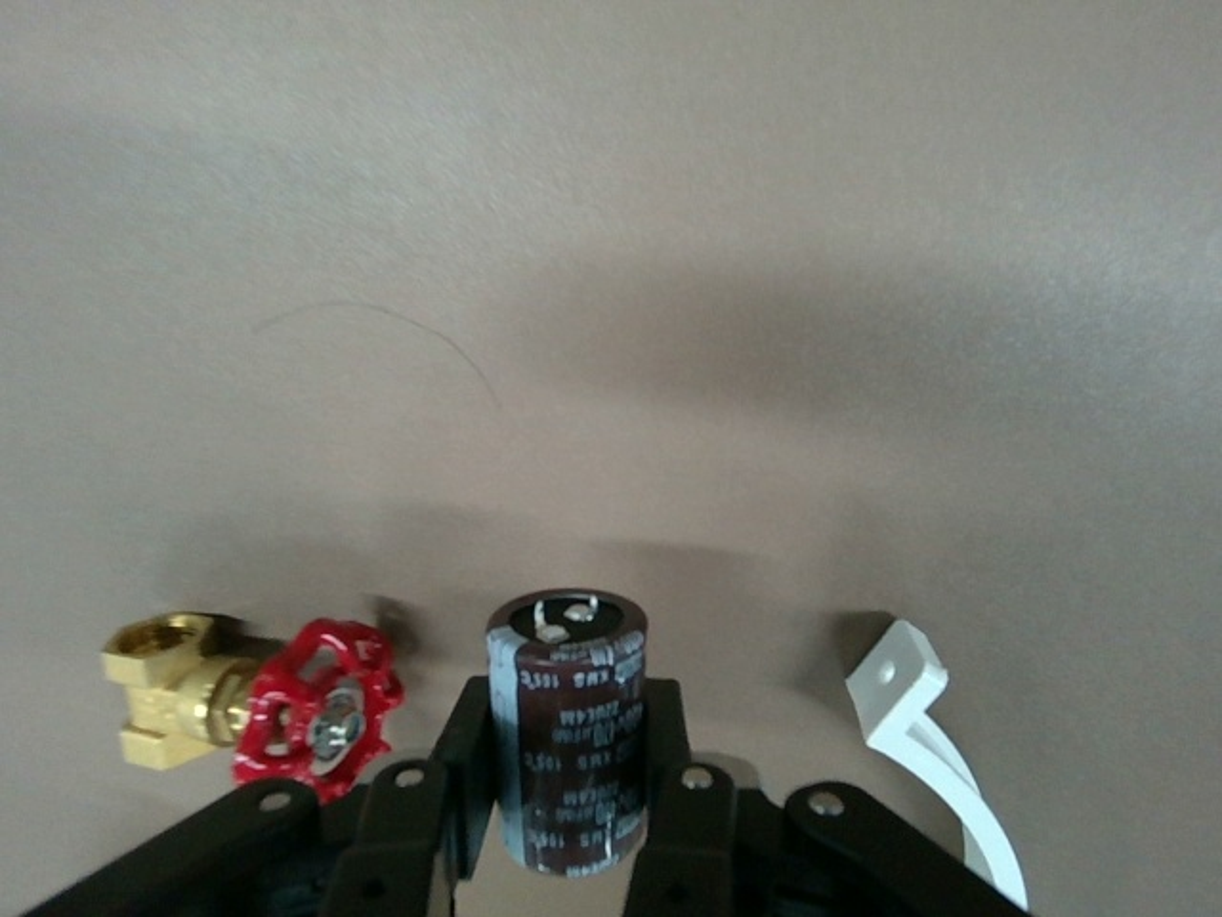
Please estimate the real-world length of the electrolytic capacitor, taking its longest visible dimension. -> 5.2 centimetres.
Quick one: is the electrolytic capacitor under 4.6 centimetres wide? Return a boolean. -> True
